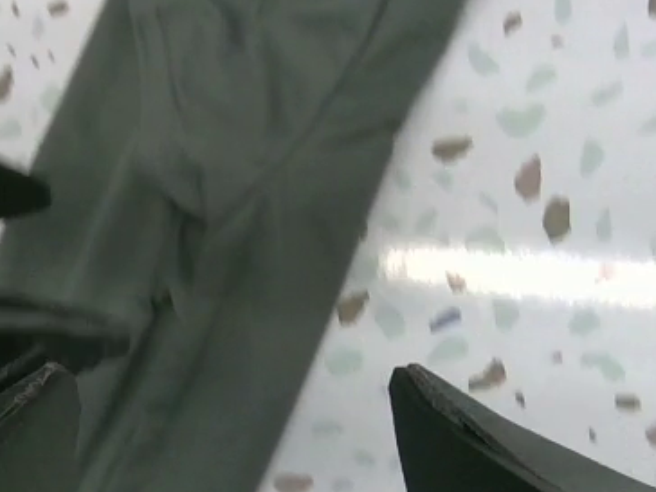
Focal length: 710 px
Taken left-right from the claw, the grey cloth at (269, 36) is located 2 centimeters to the right.
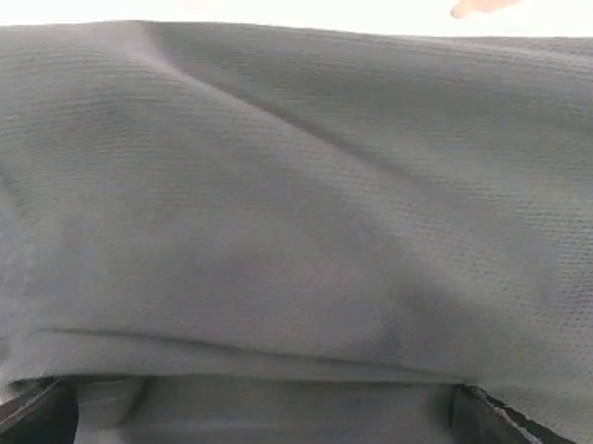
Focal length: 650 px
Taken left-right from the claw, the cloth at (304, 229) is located 1 centimeter to the right.
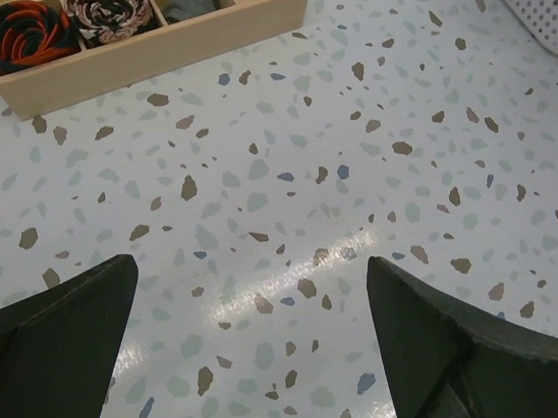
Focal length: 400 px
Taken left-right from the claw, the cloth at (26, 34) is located 21 centimeters to the left.
